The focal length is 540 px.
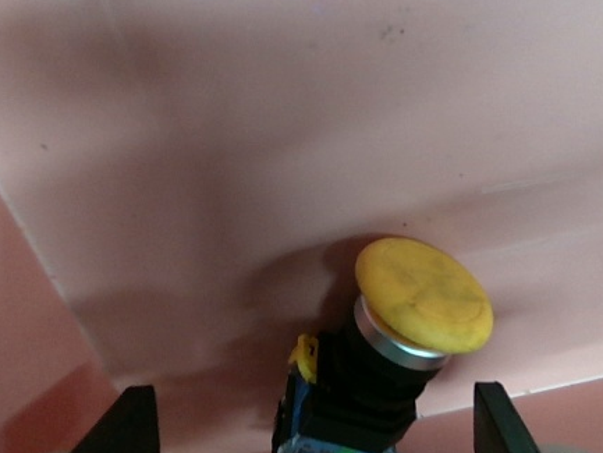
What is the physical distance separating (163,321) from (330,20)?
104 mm

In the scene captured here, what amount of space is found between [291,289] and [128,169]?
0.190 ft

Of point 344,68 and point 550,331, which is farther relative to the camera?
point 550,331

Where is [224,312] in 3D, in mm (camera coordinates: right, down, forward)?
(-23, 26, 171)

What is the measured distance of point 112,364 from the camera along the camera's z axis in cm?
18.4

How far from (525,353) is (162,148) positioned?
0.425 feet

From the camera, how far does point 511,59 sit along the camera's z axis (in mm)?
129

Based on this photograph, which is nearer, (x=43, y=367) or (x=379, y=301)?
(x=379, y=301)

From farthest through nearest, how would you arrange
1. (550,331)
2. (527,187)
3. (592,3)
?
(550,331)
(527,187)
(592,3)

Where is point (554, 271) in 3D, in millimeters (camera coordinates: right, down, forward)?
(77, 14, 157)

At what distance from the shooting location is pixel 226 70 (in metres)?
0.135

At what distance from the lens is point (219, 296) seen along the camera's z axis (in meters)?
0.168

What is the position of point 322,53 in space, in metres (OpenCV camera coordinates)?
(0.005, -0.043, 0.131)

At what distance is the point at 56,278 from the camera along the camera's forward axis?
6.63 inches

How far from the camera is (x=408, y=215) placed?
5.95 inches

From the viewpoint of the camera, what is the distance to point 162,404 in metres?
0.191

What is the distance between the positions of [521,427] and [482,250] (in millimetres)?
52

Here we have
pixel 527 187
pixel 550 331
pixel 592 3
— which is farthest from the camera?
pixel 550 331

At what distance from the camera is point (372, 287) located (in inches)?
5.41

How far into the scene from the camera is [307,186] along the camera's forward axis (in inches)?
5.85

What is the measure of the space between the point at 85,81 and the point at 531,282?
137 mm

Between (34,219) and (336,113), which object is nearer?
(336,113)

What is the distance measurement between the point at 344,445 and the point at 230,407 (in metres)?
0.050
